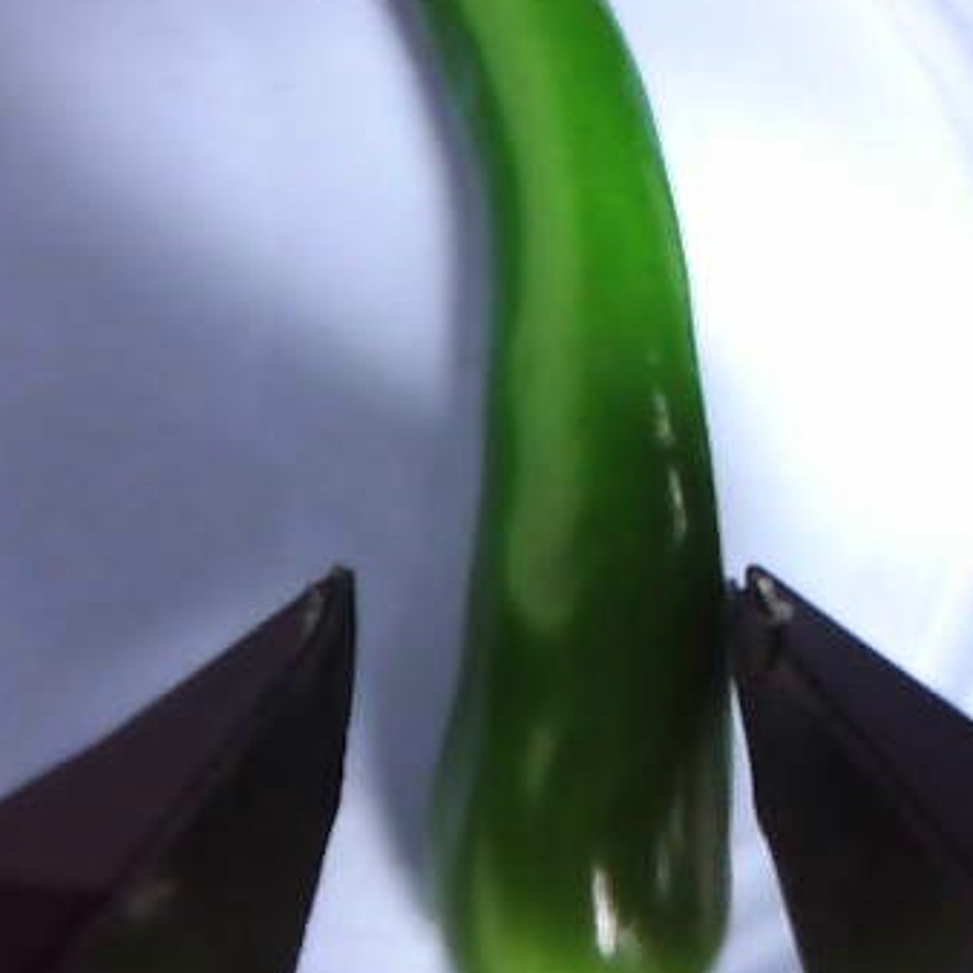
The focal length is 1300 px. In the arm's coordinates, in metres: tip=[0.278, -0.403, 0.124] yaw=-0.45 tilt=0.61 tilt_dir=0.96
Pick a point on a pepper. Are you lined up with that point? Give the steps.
Pepper: pixel (571, 493)
Going straight down, the gripper lands at: (528, 623)
Offset right in the image ≈ 0.006 m
Offset up in the image ≈ 0.016 m
Image right, in the arm's axes = (cos(yaw), sin(yaw)) = (cos(-0.45), sin(-0.45)) = (0.900, -0.435)
Image up, in the arm's axes = (-sin(yaw), cos(yaw)) = (0.435, 0.900)
Move = offset right × image right + offset up × image up = 0.006 × (0.900, -0.435) + 0.016 × (0.435, 0.900) = (0.012, 0.012) m
Goal = tip + move = (0.278, -0.403) + (0.012, 0.012) = (0.290, -0.391) m
Length of the move = √(0.012² + 0.012²) = 0.017 m
Lined up (within 0.02 m)? 0.017 < 0.02, so yes
